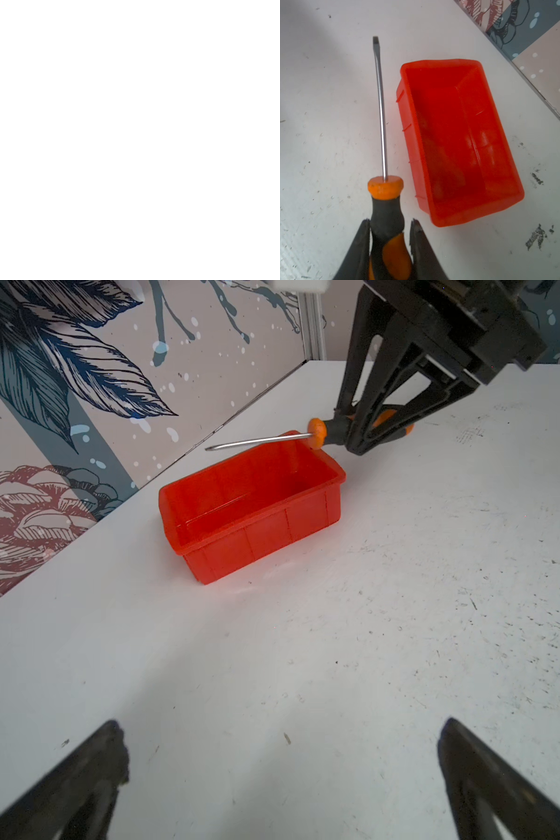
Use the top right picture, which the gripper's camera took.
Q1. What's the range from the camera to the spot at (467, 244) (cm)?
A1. About 25.5 centimetres.

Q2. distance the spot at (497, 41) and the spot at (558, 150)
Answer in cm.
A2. About 25.6 centimetres.

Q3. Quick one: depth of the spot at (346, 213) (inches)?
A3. About 7.9 inches.

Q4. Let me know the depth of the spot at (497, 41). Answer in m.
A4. About 0.409 metres.

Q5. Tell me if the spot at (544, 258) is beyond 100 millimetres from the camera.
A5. Yes.

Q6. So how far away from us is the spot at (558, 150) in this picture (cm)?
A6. About 36.9 centimetres.

